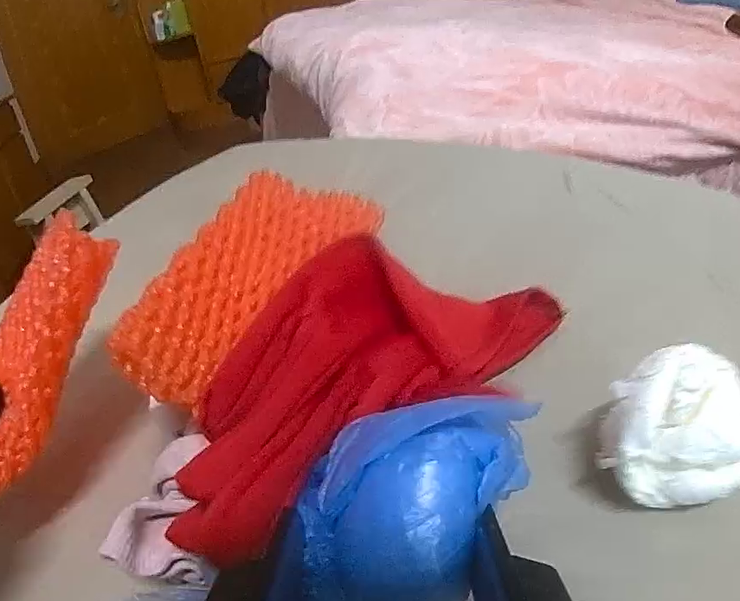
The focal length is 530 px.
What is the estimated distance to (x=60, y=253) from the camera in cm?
16.7

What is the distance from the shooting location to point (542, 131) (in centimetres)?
58.7

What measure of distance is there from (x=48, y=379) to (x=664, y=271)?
0.965ft

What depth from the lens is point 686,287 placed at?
24.8 centimetres

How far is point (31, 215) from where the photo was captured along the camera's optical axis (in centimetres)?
155.0

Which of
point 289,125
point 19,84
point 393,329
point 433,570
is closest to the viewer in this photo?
point 433,570

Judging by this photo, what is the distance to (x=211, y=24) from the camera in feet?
8.721

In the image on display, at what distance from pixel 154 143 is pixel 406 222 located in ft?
10.409

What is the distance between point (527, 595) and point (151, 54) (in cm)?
362.0

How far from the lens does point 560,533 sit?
153 mm

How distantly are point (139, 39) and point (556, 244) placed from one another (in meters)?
3.578

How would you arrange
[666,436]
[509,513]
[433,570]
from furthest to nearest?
[509,513], [666,436], [433,570]

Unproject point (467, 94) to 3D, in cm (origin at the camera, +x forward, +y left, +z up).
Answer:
(61.8, -11.7, 25.8)

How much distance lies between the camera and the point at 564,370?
8.44 inches

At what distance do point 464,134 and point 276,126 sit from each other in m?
1.079

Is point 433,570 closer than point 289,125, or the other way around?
point 433,570

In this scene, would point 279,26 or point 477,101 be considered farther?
point 279,26

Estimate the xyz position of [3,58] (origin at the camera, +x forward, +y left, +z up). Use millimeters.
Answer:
(2687, 2430, 1747)

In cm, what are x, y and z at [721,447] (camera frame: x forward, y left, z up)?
(13.8, -11.3, -4.3)

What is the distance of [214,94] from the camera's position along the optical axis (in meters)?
2.925

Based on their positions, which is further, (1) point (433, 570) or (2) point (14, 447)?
(2) point (14, 447)

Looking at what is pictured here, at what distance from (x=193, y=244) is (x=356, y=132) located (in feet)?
1.472

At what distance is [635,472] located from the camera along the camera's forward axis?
146mm
